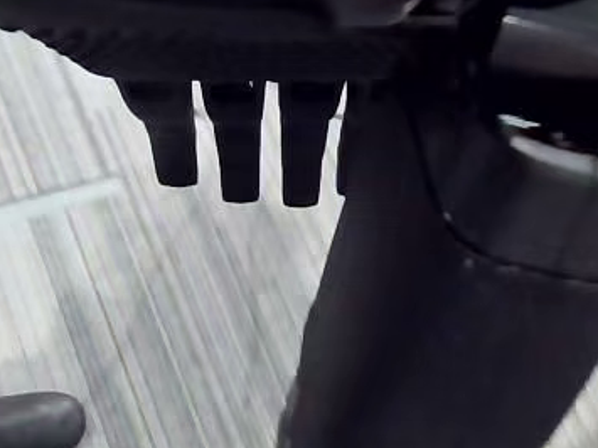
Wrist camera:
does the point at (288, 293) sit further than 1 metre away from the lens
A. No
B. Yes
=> A.
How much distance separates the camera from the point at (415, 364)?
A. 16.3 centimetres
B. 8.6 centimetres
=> B.
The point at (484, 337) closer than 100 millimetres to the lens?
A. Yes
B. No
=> A.
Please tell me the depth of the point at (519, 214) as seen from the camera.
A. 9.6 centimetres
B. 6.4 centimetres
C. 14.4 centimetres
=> B.
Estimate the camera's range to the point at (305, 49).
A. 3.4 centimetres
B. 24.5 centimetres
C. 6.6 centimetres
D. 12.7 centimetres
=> C.
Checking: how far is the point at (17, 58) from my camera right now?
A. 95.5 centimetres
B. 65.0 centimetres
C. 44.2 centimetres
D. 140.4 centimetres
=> B.
